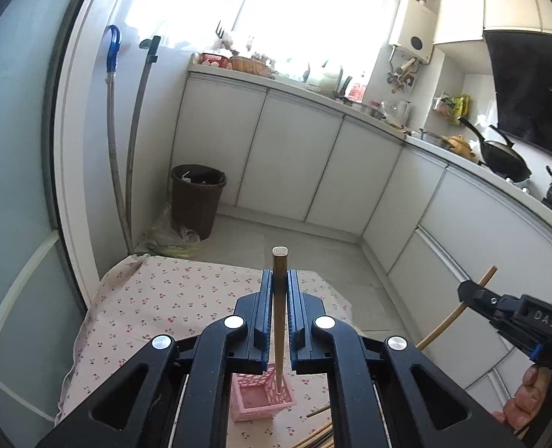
(1) The spot at pixel (221, 168) is how far from the camera? (Unit: centimeters)
Solution: 115.0
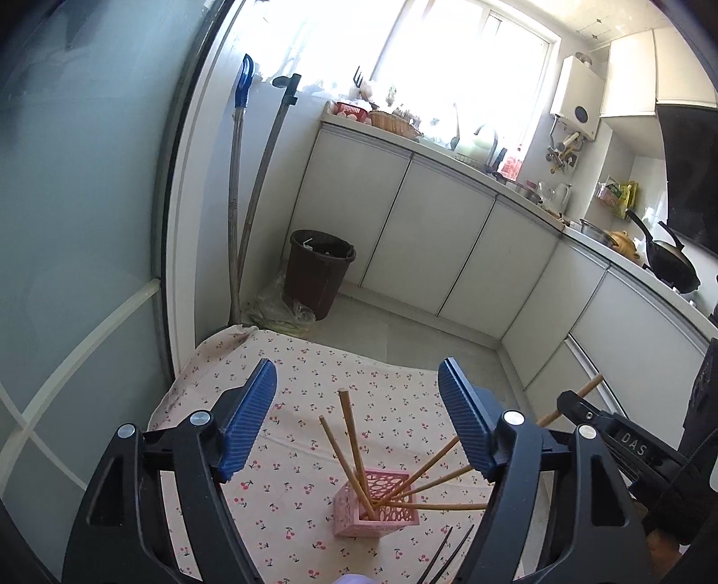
(2) The pink perforated holder at (377, 505) is how far from the camera? (Unit: centimeters)
Solution: 25.5
